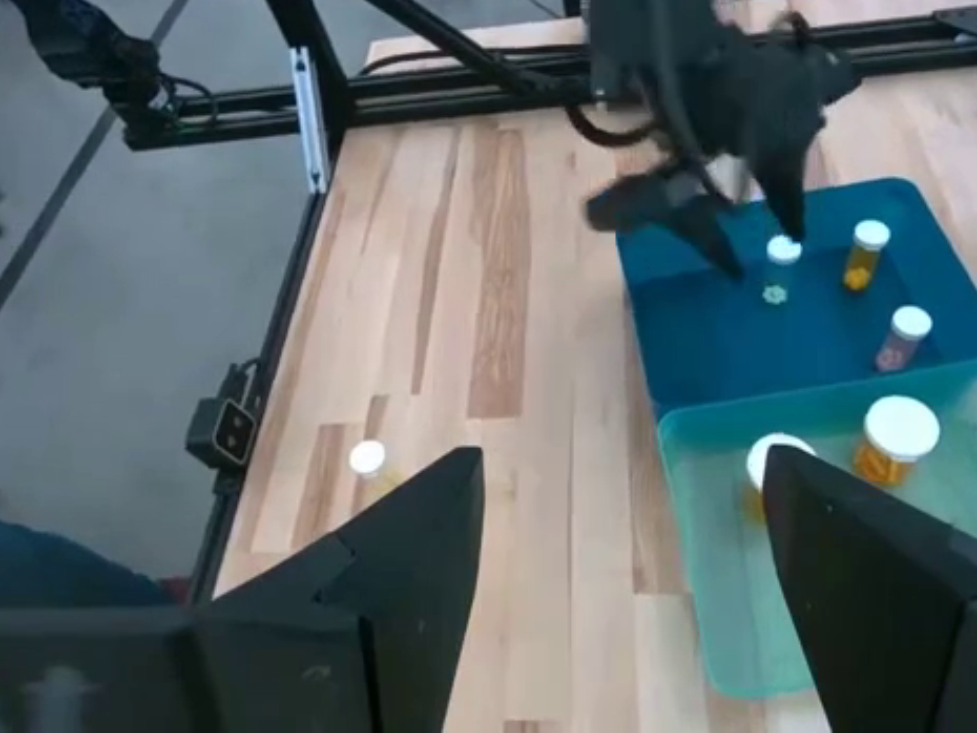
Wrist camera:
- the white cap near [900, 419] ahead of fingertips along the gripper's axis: 0.31 m
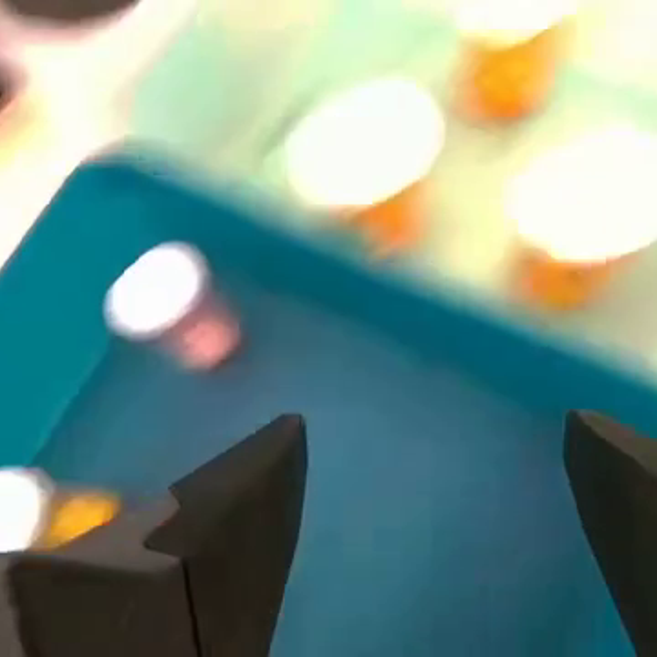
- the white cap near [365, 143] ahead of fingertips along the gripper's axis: 0.13 m
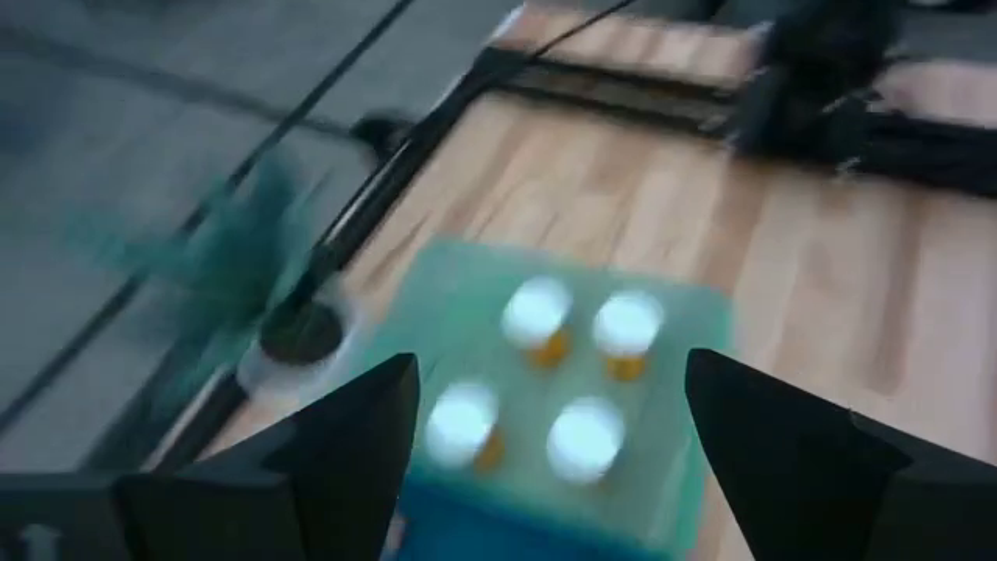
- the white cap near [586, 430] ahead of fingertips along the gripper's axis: 0.18 m
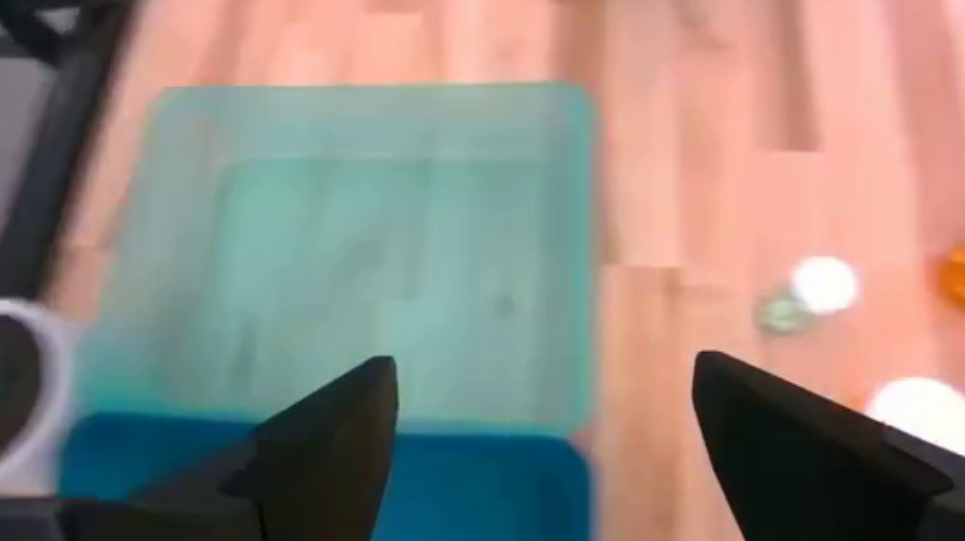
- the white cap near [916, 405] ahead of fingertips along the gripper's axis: 0.12 m
